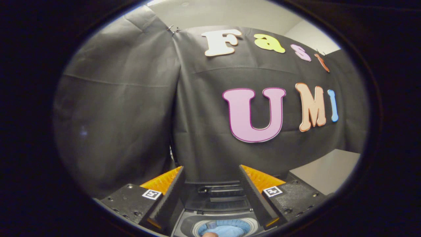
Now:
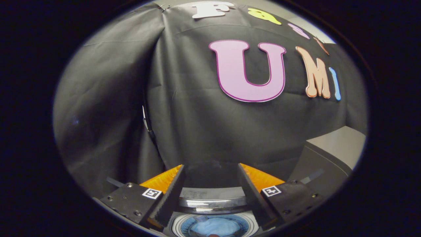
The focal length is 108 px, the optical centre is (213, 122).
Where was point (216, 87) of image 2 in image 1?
[228, 132]
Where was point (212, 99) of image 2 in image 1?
[224, 139]
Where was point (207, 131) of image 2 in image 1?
[222, 158]
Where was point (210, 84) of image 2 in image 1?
[224, 130]
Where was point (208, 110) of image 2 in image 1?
[222, 145]
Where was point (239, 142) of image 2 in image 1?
hidden
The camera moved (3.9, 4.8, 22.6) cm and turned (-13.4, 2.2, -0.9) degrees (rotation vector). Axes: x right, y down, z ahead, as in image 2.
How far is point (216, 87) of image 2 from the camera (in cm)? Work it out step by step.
In image 1: (228, 132)
Lens distortion: too large to triangulate
Estimated depth ≈ 29.1 cm
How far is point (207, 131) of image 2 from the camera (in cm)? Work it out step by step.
In image 1: (222, 158)
Lens distortion: too large to triangulate
Estimated depth ≈ 32.6 cm
